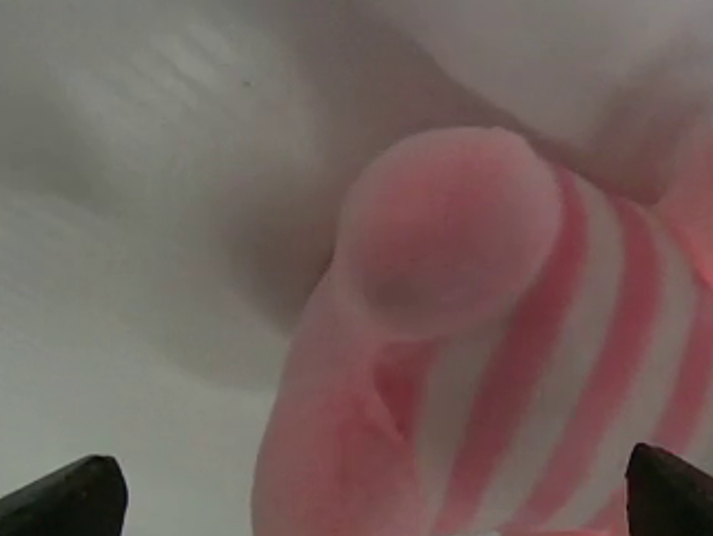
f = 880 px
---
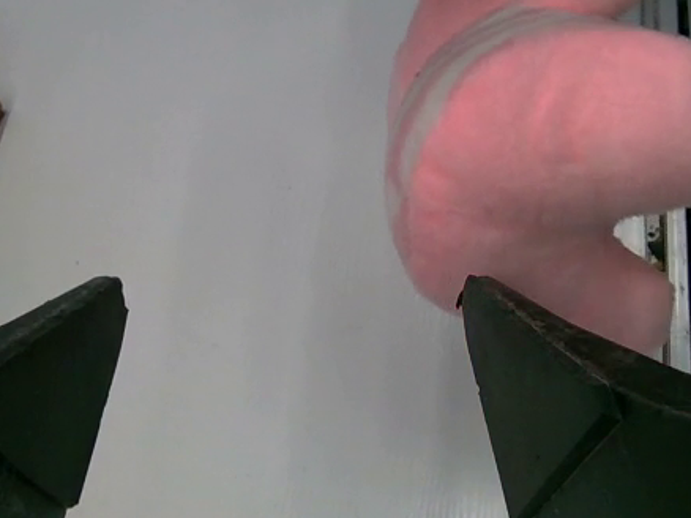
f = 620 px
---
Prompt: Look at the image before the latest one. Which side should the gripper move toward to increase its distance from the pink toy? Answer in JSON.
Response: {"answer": "left"}

